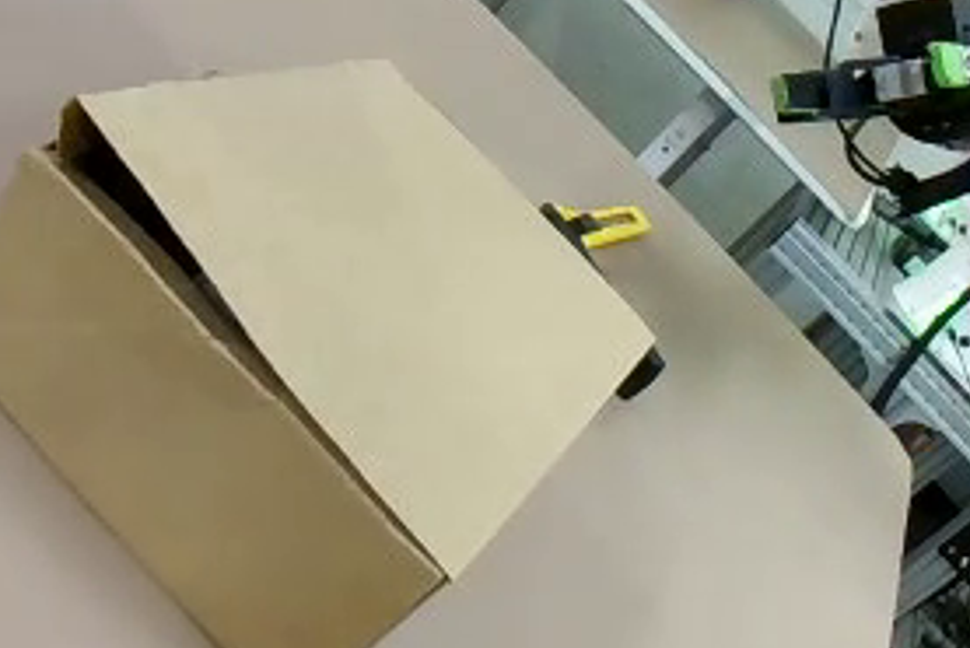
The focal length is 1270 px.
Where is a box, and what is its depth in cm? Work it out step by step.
Pixel: (281, 324)
Edges: (68, 106), (486, 540)
Size in the image = sqrt((486 - 68)^2 + (540 - 106)^2) = 603 px
Real size ≈ 19.2 cm
Distance from the camera = focal length * real size / size in the image = 1270 * 19.2 / 603 = 40.4 cm
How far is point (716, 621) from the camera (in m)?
0.621
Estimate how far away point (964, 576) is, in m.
1.918
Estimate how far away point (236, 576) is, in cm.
37.7
